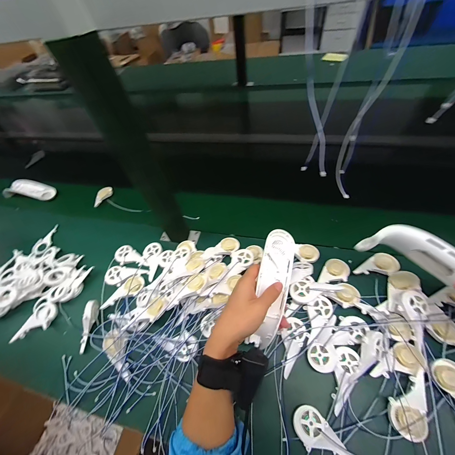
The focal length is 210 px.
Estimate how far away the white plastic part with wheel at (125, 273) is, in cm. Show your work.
Edge pixels: (107, 270), (147, 273)
Actual size ≈ 9.2 cm
Size in the image = √((147 - 107)² + (273 - 270)²) = 40 px
Depth = focal length · actual size / size in the image = 210 · 9.2 / 40 = 48.3 cm
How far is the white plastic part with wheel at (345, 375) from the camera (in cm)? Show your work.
Edge pixels: (341, 346), (337, 416)
Actual size ≈ 11.1 cm
Size in the image = √((341 - 337)² + (416 - 346)²) = 70 px
Depth = focal length · actual size / size in the image = 210 · 11.1 / 70 = 33.3 cm
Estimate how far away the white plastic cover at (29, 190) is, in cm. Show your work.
Edge pixels: (4, 189), (57, 194)
Actual size ≈ 18.7 cm
Size in the image = √((57 - 4)² + (194 - 189)²) = 53 px
Depth = focal length · actual size / size in the image = 210 · 18.7 / 53 = 74.1 cm
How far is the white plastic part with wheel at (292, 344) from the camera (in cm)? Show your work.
Edge pixels: (306, 328), (283, 376)
Actual size ≈ 9.3 cm
Size in the image = √((306 - 283)² + (376 - 328)²) = 53 px
Depth = focal length · actual size / size in the image = 210 · 9.3 / 53 = 36.8 cm
